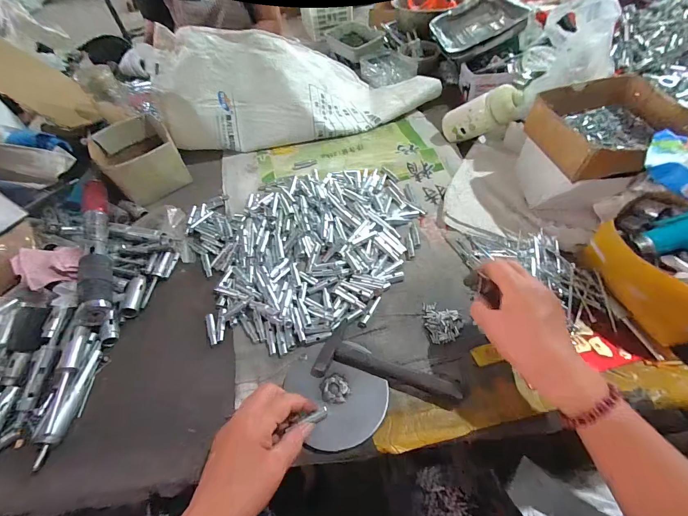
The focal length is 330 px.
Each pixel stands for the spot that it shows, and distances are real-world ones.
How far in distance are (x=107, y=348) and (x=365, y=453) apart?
0.386 metres

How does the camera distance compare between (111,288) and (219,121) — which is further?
(219,121)

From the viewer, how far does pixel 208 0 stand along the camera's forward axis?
1.150m

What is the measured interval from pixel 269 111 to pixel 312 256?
38.8cm

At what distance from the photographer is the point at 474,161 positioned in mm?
684

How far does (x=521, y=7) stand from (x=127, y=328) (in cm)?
110.8

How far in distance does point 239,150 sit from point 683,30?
1.118 metres

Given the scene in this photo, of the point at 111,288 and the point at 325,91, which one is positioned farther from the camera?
the point at 325,91

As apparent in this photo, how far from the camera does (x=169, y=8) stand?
114.4cm

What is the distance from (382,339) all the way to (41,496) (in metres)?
0.418

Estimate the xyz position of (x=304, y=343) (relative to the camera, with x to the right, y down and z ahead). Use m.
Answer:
(-0.053, 0.115, 0.441)

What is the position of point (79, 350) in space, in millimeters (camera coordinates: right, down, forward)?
(-356, 124, 441)

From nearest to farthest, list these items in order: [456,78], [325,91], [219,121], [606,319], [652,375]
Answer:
1. [652,375]
2. [606,319]
3. [219,121]
4. [325,91]
5. [456,78]

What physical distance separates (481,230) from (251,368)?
0.422 metres

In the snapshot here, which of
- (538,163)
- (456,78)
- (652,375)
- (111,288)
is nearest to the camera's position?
(652,375)

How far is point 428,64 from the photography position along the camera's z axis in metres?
0.953

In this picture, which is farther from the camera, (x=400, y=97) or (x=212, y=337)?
(x=400, y=97)

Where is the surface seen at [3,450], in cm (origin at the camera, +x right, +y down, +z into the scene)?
(-40.0, 22.6, 38.5)

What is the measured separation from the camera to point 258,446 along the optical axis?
1.014 feet

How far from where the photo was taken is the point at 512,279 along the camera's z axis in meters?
0.340

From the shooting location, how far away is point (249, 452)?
1.005ft

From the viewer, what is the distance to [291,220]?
56.9cm

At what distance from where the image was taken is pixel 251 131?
72.9 cm
